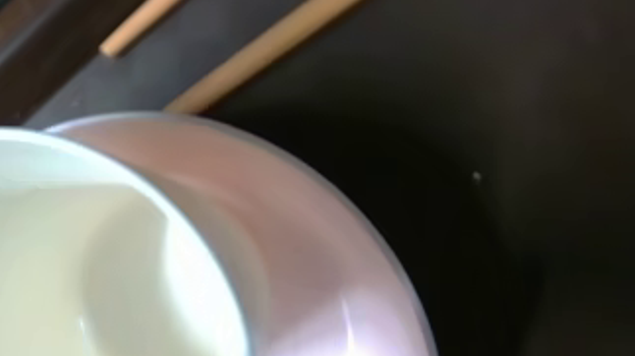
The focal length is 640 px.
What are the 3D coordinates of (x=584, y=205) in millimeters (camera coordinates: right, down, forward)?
(62, 7, 164)

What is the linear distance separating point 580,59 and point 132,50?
4.29 inches

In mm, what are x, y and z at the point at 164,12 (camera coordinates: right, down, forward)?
(-40, -43, 166)

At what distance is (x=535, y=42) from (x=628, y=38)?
0.064 feet

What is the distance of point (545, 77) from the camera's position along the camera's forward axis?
0.16 meters

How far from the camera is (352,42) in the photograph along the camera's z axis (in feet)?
0.54

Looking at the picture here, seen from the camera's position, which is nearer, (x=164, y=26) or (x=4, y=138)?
(x=4, y=138)

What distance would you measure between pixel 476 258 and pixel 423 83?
4.5 cm

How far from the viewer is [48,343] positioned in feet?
0.48

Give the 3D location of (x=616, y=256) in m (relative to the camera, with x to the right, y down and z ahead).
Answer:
(0.069, 0.019, 0.164)

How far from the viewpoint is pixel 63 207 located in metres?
0.14

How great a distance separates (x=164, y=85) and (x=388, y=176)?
6.2 cm

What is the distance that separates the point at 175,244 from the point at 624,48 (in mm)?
115

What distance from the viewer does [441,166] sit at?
0.17 meters

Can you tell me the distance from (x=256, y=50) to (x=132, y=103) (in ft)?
0.12

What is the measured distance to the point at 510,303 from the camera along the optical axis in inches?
6.49

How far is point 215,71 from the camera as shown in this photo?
165 millimetres

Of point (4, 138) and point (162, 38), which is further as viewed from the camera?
point (162, 38)

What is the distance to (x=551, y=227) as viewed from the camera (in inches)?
6.46

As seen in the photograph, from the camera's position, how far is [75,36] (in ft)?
0.55
